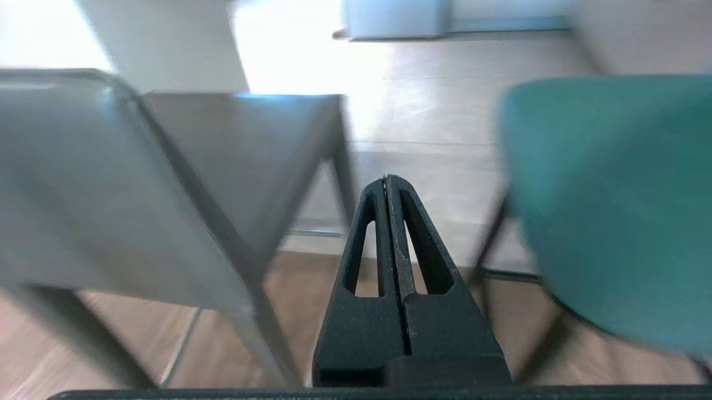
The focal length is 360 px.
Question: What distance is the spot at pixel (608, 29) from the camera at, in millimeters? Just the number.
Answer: 1623

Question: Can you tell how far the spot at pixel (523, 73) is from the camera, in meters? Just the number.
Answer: 1.787

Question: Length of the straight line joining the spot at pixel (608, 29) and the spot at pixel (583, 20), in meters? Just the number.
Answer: 0.369

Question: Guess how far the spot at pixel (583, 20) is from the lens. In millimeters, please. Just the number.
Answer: 1927

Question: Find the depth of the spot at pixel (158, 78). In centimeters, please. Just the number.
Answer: 93.4

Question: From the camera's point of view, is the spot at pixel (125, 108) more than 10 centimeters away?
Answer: Yes

